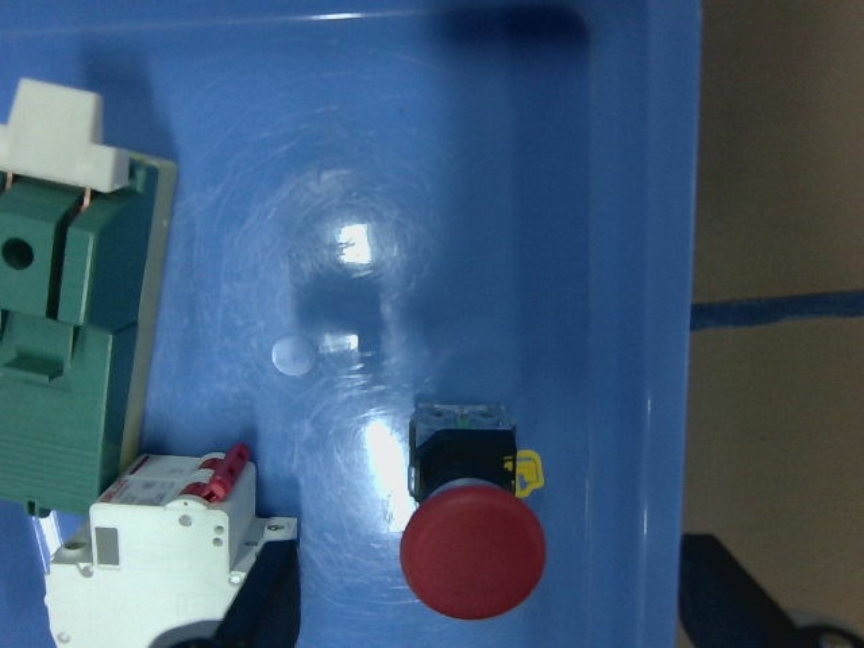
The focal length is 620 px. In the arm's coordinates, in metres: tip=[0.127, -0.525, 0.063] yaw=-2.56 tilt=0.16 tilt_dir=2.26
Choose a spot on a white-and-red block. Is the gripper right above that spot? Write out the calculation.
White-and-red block: at (154, 552)
Where the gripper would land: (483, 550)
Gap right in the image ≈ -0.098 m
Gap up in the image ≈ -0.017 m
Image right, in the arm's axes = (cos(yaw), sin(yaw)) = (cos(-2.56), sin(-2.56)) = (-0.836, -0.549)
Image up, in the arm's axes = (-sin(yaw), cos(yaw)) = (0.549, -0.836)
Move = gap right * image right + gap up * image up = -0.098 * (-0.836, -0.549) + (-0.017) * (0.549, -0.836) = (0.073, 0.068) m
New position = tip + move = (0.127, -0.525) + (0.073, 0.068) = (0.200, -0.457) m
Length of the move = sqrt(0.073^2 + 0.068^2) = 0.100 m
Lined up (within 0.02 m)? 0.100 >= 0.02, so no
